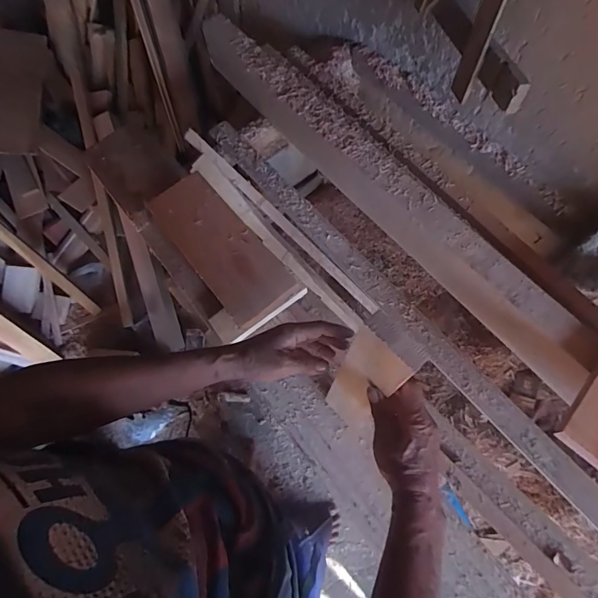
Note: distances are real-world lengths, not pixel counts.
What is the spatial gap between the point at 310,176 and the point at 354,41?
1.716 feet

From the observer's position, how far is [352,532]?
120.5cm

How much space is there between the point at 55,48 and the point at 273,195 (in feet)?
3.477

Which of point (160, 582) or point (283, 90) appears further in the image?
point (283, 90)

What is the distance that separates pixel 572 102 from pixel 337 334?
592 millimetres

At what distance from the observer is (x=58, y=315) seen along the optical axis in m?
1.484

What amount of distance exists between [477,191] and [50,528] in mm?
1045

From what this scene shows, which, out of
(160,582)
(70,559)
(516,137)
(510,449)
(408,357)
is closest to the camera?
(70,559)

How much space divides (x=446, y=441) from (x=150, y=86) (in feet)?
4.631

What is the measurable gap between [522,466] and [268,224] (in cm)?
93.6

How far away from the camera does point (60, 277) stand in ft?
4.790

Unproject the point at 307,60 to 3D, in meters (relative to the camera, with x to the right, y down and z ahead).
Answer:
(0.022, -0.615, 1.077)

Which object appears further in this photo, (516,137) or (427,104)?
(427,104)

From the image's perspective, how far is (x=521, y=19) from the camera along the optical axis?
2.302 ft

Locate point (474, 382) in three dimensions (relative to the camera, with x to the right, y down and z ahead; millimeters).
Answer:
(340, 162, 807)

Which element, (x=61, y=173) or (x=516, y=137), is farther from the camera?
(x=61, y=173)

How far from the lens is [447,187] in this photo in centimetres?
92.8

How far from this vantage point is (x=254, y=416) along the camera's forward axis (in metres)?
1.358

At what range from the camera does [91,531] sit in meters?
0.265

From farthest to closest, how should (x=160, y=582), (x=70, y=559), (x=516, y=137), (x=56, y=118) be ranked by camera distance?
(x=56, y=118)
(x=516, y=137)
(x=160, y=582)
(x=70, y=559)

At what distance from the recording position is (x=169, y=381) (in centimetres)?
49.1

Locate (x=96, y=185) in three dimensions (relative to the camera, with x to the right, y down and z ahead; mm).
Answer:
(-682, -381, 1402)

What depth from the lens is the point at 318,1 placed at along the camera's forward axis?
107.3cm
